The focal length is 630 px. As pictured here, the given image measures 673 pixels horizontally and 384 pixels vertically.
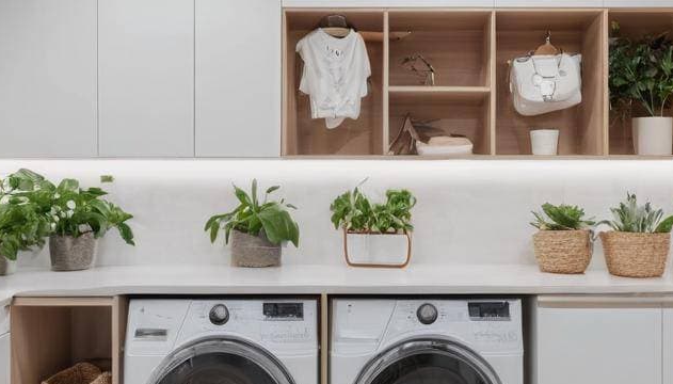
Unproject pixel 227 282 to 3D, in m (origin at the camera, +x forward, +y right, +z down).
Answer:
(2.17, -0.38, 0.32)

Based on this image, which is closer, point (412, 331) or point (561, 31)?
point (412, 331)

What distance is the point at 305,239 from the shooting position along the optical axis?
9.40ft

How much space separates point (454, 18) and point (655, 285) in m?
1.35

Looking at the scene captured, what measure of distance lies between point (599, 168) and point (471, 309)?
1140mm

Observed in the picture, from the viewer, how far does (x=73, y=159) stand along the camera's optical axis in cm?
268

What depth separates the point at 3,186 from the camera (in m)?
2.63

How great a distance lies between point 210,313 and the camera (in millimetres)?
2093

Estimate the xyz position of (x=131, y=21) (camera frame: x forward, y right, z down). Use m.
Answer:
(2.61, -0.85, -0.70)

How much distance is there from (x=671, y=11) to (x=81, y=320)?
2.84 metres

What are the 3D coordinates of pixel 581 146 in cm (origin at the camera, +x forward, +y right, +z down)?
(282, 109, -20)

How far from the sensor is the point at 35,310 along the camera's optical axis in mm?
2327

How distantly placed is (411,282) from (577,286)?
0.57 m

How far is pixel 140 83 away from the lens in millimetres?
2599

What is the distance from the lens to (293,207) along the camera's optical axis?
2.86 m

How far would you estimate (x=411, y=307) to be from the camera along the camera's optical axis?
2125mm

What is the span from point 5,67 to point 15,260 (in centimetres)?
80

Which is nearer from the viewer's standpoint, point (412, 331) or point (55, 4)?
point (412, 331)

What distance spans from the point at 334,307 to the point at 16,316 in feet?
3.64

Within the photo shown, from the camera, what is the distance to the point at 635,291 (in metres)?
2.13

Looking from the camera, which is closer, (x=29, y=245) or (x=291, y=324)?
(x=291, y=324)
